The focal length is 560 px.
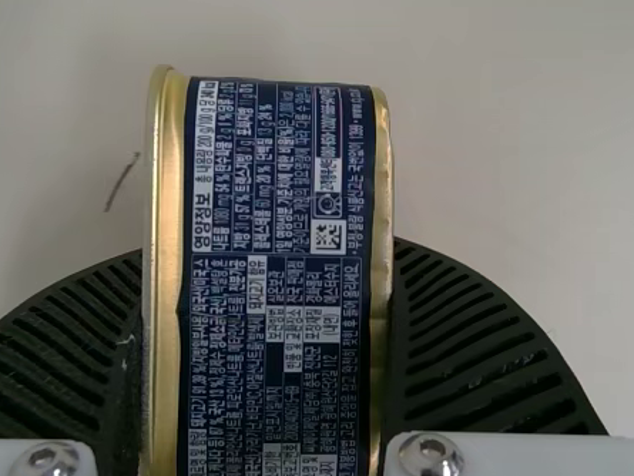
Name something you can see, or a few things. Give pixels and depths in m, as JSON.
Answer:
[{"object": "can", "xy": [281, 299], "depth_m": 0.106}]

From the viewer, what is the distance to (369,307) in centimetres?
10.8

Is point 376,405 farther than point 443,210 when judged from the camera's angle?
No

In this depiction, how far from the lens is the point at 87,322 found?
0.329 feet

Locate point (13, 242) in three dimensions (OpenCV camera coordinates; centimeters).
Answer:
(-11.3, 0.2, 20.4)

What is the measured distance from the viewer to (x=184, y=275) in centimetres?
10.4

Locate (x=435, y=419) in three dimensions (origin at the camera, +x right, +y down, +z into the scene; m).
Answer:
(0.017, 0.027, 0.081)

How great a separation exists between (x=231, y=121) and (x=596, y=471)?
0.082 meters

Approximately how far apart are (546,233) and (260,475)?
15.0 cm

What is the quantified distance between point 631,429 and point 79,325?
201mm

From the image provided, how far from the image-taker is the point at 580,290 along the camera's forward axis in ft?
0.684

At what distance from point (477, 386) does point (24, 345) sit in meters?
0.075

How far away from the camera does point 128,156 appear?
0.206 metres

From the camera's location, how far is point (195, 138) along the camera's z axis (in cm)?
10.6

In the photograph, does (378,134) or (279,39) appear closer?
(378,134)

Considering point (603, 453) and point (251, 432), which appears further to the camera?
point (251, 432)

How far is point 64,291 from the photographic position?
10.9 cm

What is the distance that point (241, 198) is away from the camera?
0.349 feet
